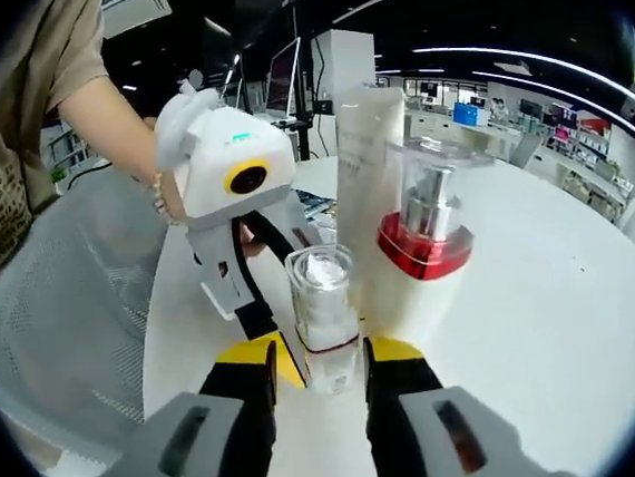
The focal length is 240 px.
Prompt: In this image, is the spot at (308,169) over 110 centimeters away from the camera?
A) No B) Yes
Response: A)

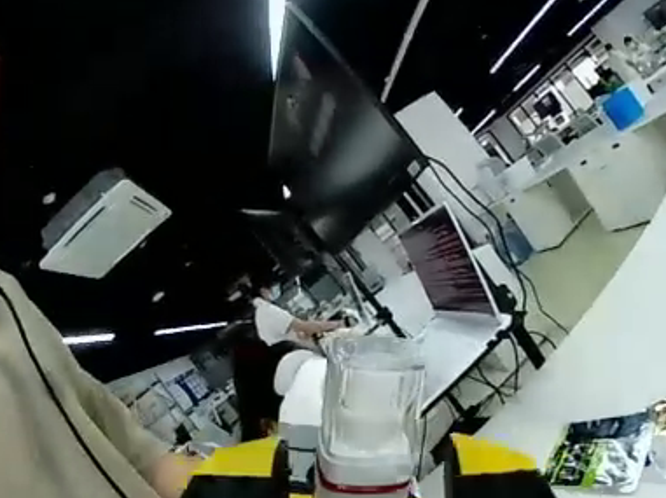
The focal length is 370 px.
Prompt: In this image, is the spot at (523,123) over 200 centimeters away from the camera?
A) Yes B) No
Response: A)

